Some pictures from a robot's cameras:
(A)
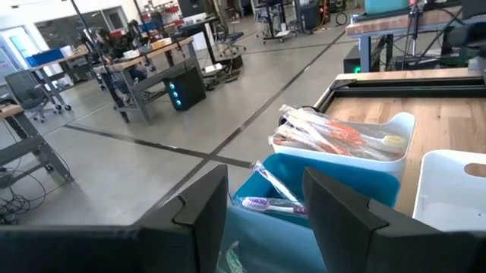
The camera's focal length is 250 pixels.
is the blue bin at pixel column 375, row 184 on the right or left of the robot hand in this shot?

right

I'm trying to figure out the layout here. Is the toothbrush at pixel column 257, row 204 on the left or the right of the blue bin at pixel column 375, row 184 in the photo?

left

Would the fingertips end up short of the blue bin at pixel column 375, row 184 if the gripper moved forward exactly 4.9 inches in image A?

yes

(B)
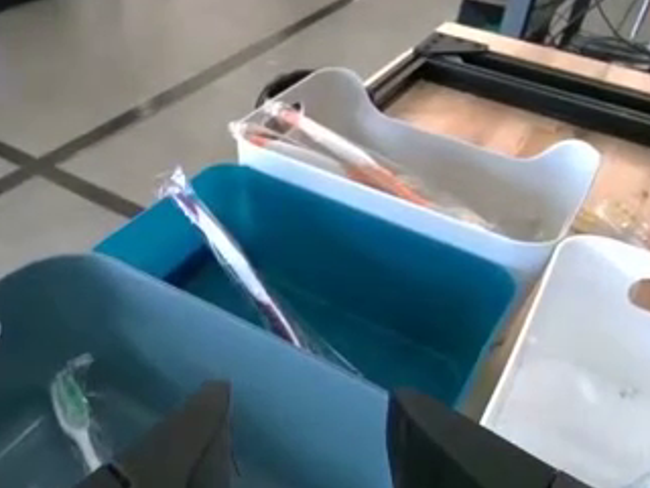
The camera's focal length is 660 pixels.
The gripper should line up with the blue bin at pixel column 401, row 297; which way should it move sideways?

right

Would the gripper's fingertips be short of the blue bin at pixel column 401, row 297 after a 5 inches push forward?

yes

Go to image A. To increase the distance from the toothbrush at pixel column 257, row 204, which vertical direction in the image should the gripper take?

up

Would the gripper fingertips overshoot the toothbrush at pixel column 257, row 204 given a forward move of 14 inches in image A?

yes

